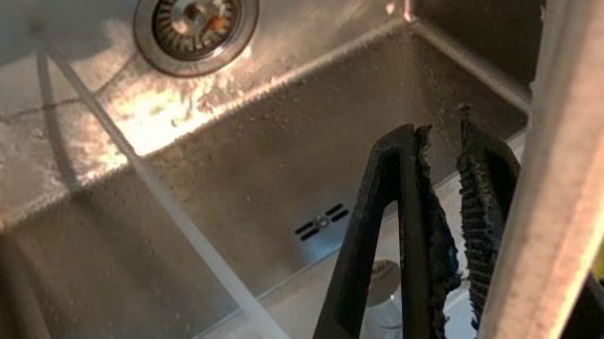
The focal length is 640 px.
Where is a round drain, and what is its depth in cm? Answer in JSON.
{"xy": [197, 4], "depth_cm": 56.8}
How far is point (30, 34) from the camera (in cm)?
49.1
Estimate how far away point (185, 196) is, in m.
0.592
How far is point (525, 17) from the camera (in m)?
0.604
